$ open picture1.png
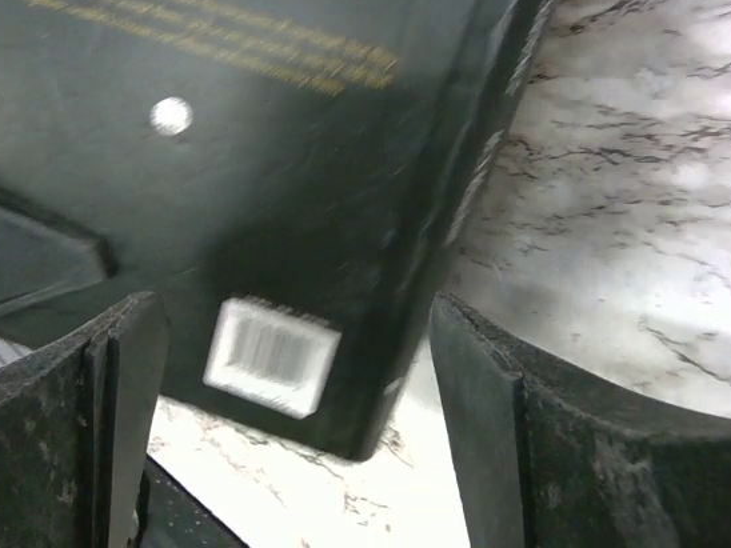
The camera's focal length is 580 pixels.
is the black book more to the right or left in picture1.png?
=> Left.
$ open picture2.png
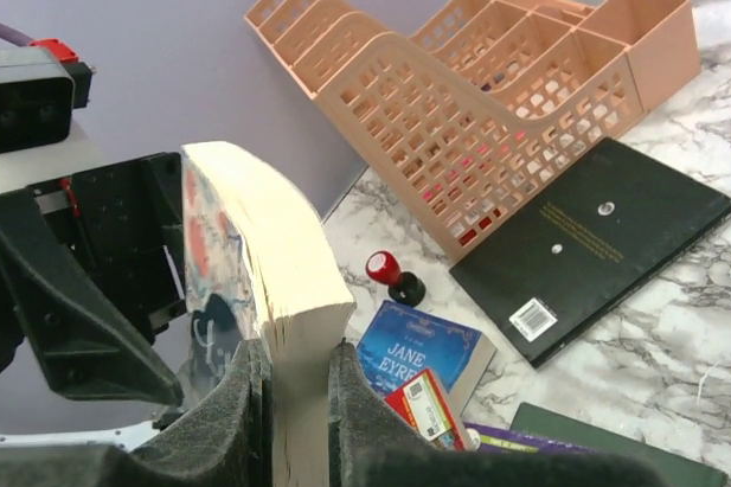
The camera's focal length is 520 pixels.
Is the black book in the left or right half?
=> Right.
